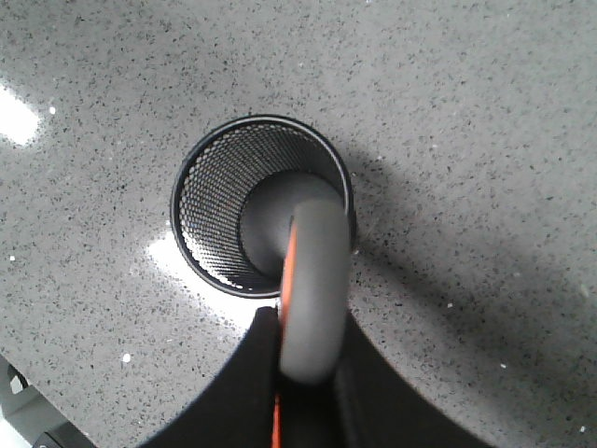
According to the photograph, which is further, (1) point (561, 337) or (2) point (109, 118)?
(2) point (109, 118)

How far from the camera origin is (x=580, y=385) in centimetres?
27.0

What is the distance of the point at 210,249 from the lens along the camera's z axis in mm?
247

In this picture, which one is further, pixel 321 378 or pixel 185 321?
pixel 185 321

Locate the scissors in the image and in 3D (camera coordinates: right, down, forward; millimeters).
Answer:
(312, 290), at (2, 13, 77)

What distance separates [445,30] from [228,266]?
0.22 metres

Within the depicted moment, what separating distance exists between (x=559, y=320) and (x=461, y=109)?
0.478ft

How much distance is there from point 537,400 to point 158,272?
0.26 m

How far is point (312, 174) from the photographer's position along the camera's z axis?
0.999 ft

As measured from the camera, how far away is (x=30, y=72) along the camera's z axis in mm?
365

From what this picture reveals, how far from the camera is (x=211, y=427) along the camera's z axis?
2.60 inches

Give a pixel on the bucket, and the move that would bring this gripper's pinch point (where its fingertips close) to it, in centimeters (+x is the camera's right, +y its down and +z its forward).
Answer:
(209, 191), offset (-5.2, -4.4, 13.4)

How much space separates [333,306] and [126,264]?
0.28 metres

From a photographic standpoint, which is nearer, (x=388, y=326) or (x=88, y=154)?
(x=388, y=326)

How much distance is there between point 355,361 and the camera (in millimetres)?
84

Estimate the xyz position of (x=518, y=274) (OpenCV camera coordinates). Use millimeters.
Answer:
(134, 38, 286)

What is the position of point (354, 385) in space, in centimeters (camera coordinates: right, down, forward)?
(0.9, 2.9, 7.7)

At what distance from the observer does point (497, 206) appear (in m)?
0.29

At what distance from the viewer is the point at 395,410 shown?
0.227 ft
